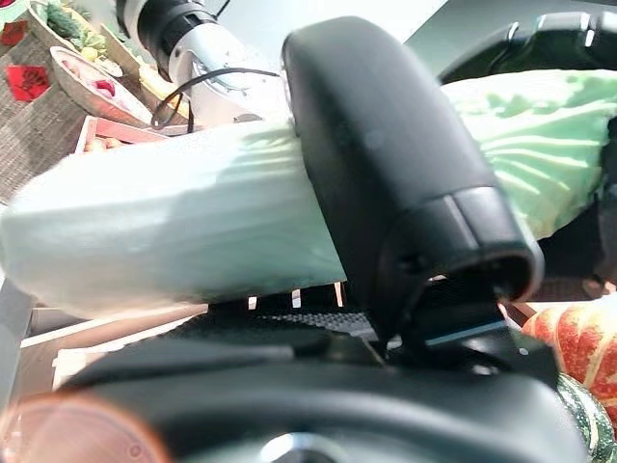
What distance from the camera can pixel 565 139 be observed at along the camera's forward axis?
9.2 centimetres

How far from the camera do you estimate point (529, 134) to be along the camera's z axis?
93 millimetres

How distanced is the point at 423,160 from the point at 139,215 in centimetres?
7.7

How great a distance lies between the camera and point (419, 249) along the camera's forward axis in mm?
50

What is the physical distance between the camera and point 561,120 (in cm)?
9.2

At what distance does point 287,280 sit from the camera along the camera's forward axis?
9.1cm

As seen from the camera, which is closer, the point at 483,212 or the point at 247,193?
the point at 483,212

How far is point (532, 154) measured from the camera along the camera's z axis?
0.093 meters

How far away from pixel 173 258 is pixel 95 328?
0.529 m

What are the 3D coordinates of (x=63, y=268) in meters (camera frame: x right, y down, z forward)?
(-0.072, 0.013, 0.087)

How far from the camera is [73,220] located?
0.085 metres

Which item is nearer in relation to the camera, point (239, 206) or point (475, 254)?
point (475, 254)

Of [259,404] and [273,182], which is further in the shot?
[273,182]

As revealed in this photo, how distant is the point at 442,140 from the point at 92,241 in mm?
95

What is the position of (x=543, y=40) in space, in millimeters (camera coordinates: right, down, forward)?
(106, -82, 129)

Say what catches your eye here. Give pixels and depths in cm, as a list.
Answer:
- white stalk [164, 231]: 8.5 cm

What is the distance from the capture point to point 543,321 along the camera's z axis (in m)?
0.472

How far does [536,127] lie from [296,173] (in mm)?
79
